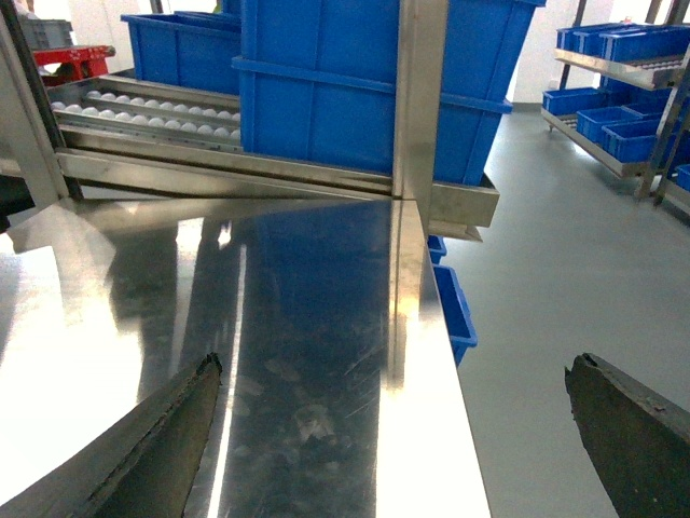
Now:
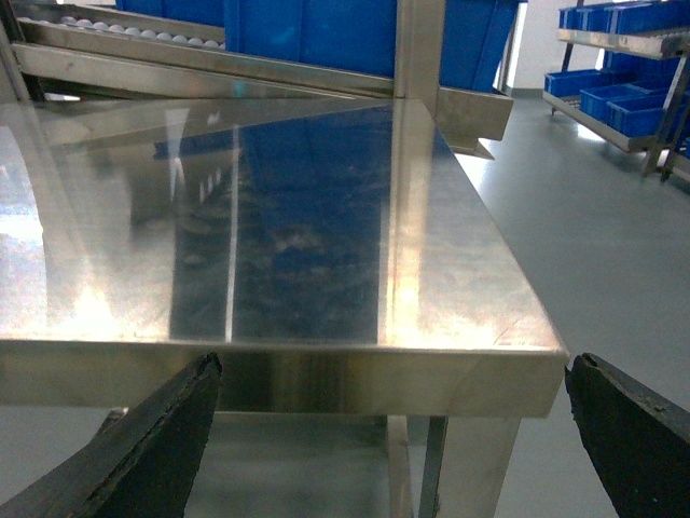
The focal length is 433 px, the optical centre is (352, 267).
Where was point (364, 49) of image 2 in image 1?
[366, 148]
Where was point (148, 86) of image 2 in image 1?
[173, 186]
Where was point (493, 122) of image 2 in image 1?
[482, 213]
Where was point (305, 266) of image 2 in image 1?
[323, 458]
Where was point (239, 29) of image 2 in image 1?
[254, 131]
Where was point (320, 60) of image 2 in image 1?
[326, 157]
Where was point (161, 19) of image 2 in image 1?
[177, 89]
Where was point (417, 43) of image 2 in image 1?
[413, 156]
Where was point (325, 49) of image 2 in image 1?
[330, 148]
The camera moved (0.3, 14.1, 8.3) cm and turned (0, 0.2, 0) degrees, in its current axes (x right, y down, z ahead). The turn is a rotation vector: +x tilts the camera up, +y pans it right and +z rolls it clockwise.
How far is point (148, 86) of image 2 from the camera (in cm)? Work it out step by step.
In image 1: (173, 186)
Lens distortion: small
Corrected for the turn = (173, 186) rotated by (0, -0.2, 0) degrees = (171, 186)
Parallax in y = 186 − 86 = 100 px
Pixels from centre = 186 − 267 = -81 px
Depth = (focal length × move down − pixels from centre × move ahead) / parallax = (433 × 14.1 − (-81) × 8.3) / 100 = (6105.3 − (-672.3)) / 100 = 6777.6 / 100 = 67.8 cm
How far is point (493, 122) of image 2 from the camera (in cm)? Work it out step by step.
In image 1: (482, 213)
Lens distortion: small
Corrected for the turn = (482, 213) rotated by (0, -0.2, 0) degrees = (480, 213)
Parallax in y = 213 − 122 = 91 px
Pixels from centre = 213 − 267 = -54 px
Depth = (focal length × move down − pixels from centre × move ahead) / parallax = (433 × 14.1 − (-54) × 8.3) / 91 = (6105.3 − (-448.2)) / 91 = 6553.5 / 91 = 72.0 cm
